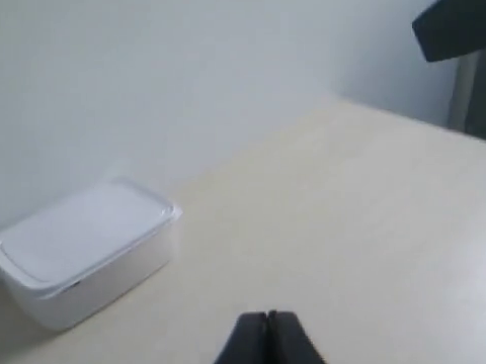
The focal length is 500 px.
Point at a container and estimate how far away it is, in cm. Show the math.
Pixel: (83, 250)
Endpoints: (12, 294), (165, 200)
Size in pixels = sqrt((165 - 12)^2 + (294 - 200)^2) = 180 px
Physical size: about 18.8 cm
Depth = focal length * physical size / size in pixels = 500 * 18.8 / 180 = 52.2 cm
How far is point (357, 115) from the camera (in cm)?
91.4
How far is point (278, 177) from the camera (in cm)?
74.8
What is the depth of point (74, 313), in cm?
51.2
